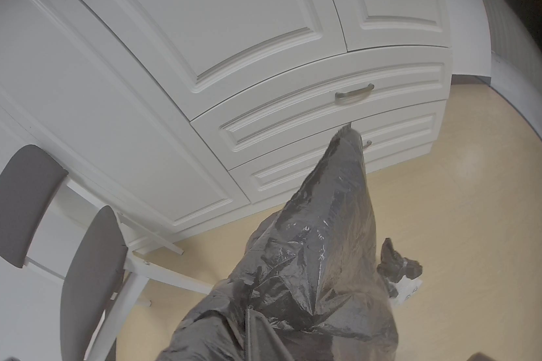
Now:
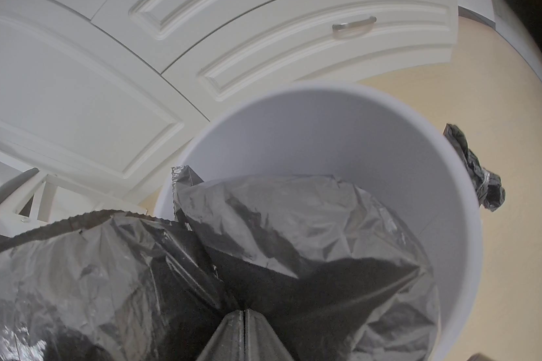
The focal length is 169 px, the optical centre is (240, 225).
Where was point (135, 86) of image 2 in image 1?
[208, 173]
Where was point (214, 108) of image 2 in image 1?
[255, 194]
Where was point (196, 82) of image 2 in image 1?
[248, 179]
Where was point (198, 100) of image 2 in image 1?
[246, 188]
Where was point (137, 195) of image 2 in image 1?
[176, 237]
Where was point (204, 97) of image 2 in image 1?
[250, 188]
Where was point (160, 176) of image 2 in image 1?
[199, 227]
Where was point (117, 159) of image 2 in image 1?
[174, 212]
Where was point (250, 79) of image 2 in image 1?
[282, 180]
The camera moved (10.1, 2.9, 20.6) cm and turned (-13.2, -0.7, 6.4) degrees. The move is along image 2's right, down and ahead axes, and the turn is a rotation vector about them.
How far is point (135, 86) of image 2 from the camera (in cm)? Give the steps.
Match in image 1: (208, 173)
Lens distortion: too large to triangulate
Estimated depth ≈ 25.0 cm
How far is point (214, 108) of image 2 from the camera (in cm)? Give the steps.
Match in image 1: (255, 194)
Lens distortion: too large to triangulate
Estimated depth ≈ 35.3 cm
